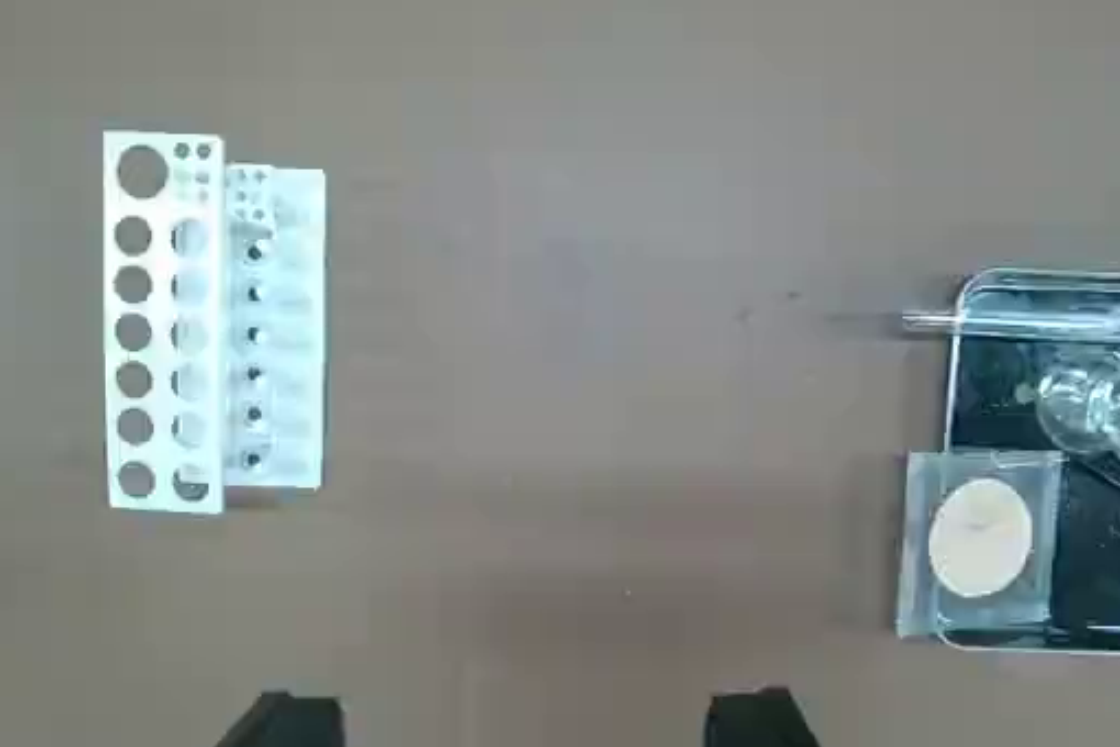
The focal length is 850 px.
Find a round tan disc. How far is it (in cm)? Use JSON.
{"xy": [980, 534], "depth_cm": 57.9}
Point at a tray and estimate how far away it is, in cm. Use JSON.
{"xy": [1096, 302], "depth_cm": 57.4}
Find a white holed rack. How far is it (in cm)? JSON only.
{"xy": [211, 326], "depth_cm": 50.1}
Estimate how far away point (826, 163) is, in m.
0.568
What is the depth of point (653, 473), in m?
0.597
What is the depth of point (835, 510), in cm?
59.7
